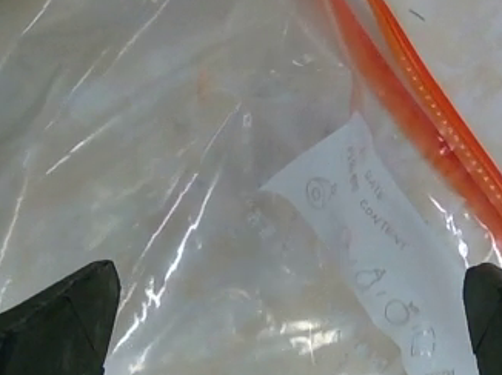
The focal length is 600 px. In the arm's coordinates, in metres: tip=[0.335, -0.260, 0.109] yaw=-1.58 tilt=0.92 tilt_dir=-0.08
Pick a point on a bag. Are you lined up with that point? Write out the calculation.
Bag: at (250, 294)
Spot straight below the gripper: (272, 261)
Offset right in the image: about -0.009 m
Offset up in the image: about -0.013 m
Image right, in the arm's axes = (cos(yaw), sin(yaw)) = (cos(-1.58), sin(-1.58)) = (-0.009, -1.000)
Image up, in the arm's axes = (-sin(yaw), cos(yaw)) = (1.000, -0.009)
Move = offset right * image right + offset up * image up = -0.009 * (-0.009, -1.000) + (-0.013) * (1.000, -0.009) = (-0.013, 0.009) m
Goal = tip + move = (0.335, -0.260) + (-0.013, 0.009) = (0.322, -0.251) m
Length of the move = sqrt((-0.013)^2 + 0.009^2) = 0.016 m
Lined up (within 0.02 m)? 0.016 < 0.02, so yes
